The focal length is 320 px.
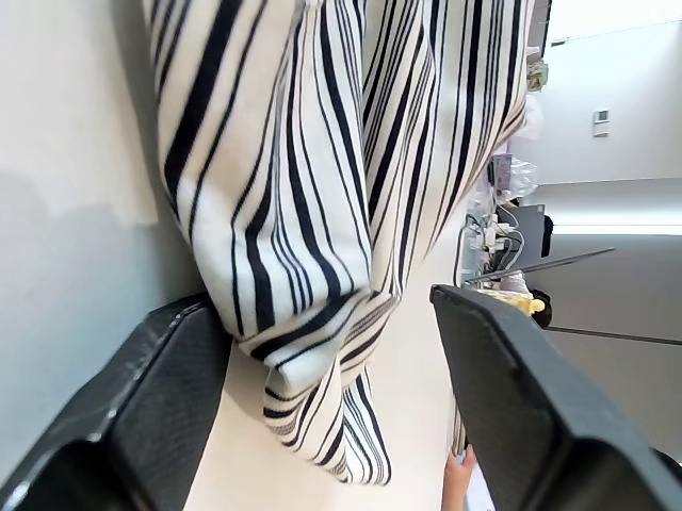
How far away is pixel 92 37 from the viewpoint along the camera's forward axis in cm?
6.7

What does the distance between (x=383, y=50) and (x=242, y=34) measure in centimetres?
6.4

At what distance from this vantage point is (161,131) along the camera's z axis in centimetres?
6.7

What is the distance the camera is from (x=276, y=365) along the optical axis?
0.08 meters

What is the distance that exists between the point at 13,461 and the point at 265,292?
0.194ft

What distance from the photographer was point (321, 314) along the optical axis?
3.28 inches

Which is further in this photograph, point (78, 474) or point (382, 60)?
point (382, 60)

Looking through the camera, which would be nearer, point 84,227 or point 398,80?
point 84,227

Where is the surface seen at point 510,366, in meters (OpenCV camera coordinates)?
(0.033, 0.017, 0.061)

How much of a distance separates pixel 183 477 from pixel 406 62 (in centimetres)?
13.4

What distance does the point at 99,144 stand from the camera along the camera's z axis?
7.0 cm

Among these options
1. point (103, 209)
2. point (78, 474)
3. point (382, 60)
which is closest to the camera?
point (78, 474)

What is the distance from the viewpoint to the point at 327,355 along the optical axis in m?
0.09

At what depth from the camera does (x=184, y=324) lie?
0.07 metres

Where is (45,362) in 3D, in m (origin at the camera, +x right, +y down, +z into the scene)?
(-0.059, 0.017, 0.065)

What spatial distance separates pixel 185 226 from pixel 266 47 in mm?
41

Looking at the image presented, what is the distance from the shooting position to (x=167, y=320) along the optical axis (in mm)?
68

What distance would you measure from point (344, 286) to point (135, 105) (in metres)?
0.07

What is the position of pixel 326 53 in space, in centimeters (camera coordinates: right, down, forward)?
(-0.3, -6.0, 8.7)

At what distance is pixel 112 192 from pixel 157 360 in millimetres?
40

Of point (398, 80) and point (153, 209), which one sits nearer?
point (153, 209)

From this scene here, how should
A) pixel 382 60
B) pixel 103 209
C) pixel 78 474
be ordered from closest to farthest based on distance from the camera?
pixel 78 474 → pixel 103 209 → pixel 382 60

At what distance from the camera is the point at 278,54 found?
0.07 m
